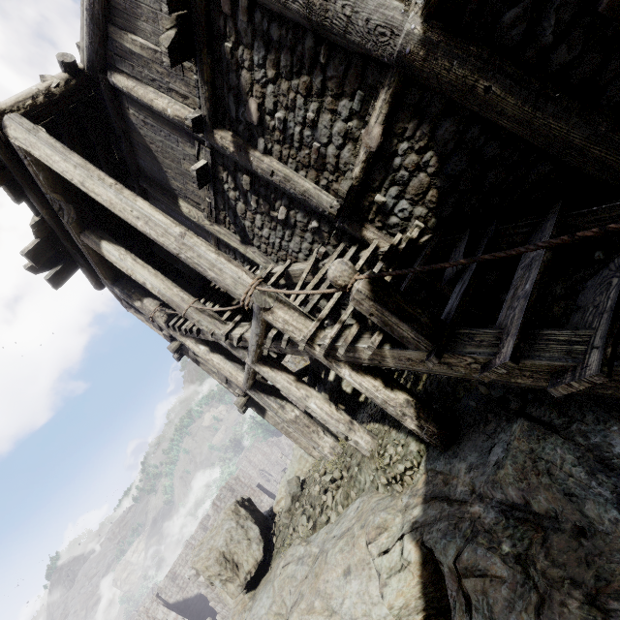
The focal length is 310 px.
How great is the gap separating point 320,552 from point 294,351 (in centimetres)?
407

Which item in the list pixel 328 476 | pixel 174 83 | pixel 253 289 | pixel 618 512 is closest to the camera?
pixel 618 512

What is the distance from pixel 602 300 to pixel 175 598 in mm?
42459

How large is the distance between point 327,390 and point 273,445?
174 ft

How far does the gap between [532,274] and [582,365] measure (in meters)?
1.02

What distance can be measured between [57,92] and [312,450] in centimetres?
1071

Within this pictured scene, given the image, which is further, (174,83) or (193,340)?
(193,340)

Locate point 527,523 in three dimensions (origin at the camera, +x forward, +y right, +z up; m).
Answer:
(2.41, 1.69, -1.66)

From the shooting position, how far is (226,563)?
8141 mm

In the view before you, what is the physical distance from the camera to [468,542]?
111 inches

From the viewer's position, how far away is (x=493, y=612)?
225 cm

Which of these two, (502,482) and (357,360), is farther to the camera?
(357,360)

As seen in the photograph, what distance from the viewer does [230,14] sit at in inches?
156

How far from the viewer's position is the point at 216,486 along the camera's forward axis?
77812mm

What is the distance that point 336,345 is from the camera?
384cm

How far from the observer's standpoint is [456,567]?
272 centimetres

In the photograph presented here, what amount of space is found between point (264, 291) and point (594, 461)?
351 centimetres

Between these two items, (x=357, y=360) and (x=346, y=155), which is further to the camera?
(x=346, y=155)

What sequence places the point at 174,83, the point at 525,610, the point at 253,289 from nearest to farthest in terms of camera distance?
the point at 525,610
the point at 253,289
the point at 174,83

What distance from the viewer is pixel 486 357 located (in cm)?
249

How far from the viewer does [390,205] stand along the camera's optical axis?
15.0ft

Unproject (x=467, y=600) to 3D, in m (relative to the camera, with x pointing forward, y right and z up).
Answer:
(2.54, 1.29, -2.38)

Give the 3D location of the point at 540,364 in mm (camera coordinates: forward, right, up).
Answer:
(2230, 1655, -394)
